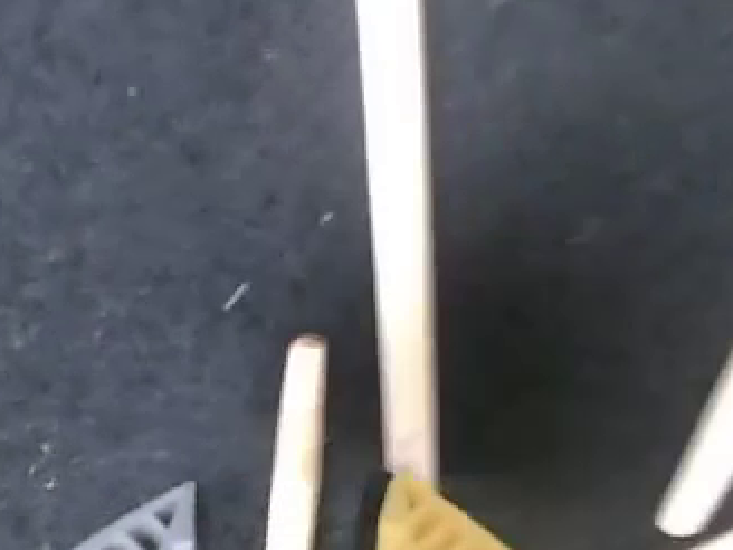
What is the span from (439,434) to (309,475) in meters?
0.018

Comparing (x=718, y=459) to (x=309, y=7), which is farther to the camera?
(x=718, y=459)

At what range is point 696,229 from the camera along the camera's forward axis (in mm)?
121

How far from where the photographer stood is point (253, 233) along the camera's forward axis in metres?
0.119

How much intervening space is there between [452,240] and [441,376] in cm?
1.9

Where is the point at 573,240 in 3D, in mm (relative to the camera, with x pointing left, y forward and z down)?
(-24, 121, -4)

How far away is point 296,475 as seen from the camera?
0.132 meters

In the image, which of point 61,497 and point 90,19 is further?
point 61,497

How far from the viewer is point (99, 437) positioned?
0.132 m

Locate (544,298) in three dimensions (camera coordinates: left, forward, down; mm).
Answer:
(-21, 124, 3)

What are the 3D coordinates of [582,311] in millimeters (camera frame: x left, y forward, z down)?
(-26, 125, 5)

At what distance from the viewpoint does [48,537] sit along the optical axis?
14.0 cm

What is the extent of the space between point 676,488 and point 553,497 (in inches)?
0.63

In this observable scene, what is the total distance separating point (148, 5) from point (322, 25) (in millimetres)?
18

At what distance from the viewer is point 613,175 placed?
11.8 cm

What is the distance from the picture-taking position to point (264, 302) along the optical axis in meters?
0.123

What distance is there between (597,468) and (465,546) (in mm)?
32

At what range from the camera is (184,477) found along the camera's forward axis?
0.443 ft

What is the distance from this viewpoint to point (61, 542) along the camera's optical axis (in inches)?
5.52
